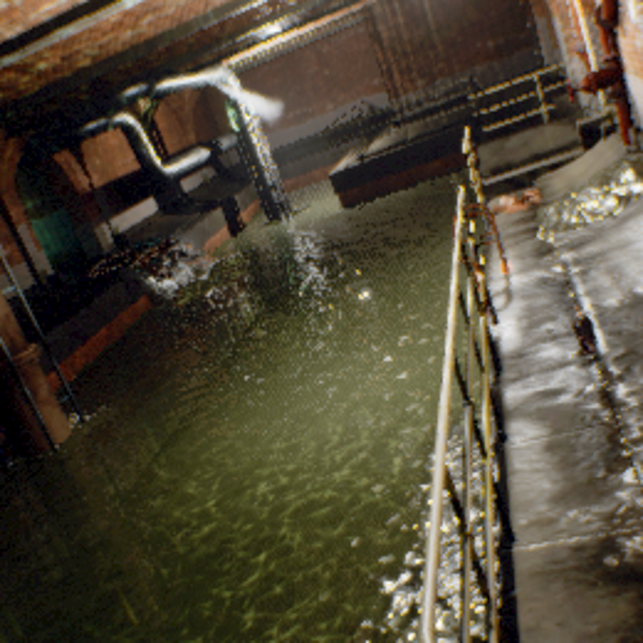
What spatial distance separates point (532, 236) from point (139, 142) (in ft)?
53.3

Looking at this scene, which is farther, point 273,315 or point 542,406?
point 273,315

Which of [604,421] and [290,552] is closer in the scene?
[604,421]

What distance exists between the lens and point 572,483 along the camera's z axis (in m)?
5.03

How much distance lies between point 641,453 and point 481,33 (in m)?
24.2

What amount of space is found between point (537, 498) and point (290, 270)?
25.5 metres

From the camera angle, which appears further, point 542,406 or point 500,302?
point 500,302

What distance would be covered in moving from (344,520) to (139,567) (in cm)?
419

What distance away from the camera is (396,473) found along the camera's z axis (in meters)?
17.2

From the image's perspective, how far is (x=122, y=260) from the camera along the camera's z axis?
25.3 metres

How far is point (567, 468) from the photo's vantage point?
521 centimetres

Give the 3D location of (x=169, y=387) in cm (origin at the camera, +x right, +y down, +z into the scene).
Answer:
(-432, 192, 2203)

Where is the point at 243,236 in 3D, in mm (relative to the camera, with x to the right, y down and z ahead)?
(-3134, -3233, 31449)

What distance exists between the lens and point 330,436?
20.3 meters

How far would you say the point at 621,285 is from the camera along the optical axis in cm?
758

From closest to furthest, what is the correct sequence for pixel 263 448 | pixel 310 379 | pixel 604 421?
pixel 604 421 < pixel 263 448 < pixel 310 379

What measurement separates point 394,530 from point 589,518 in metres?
10.8

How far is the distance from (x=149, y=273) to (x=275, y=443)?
625 centimetres

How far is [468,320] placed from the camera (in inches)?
219

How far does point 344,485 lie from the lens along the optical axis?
1749 centimetres

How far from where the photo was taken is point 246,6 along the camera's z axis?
43.4 ft

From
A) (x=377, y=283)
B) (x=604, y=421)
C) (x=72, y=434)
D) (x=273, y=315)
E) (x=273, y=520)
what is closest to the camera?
(x=604, y=421)

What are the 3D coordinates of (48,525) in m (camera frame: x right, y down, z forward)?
(-5.66, 4.25, 15.73)
